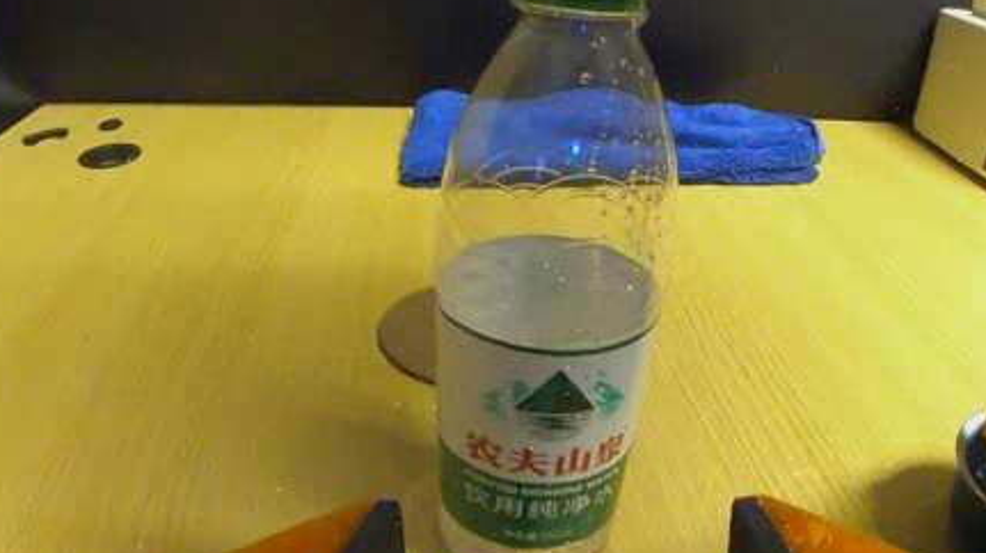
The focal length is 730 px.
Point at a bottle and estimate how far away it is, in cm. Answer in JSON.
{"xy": [557, 183], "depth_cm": 16.4}
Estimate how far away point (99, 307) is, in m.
0.342
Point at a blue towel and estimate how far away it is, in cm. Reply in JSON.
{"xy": [740, 145], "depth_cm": 57.0}
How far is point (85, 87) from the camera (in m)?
0.571
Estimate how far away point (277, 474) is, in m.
0.260
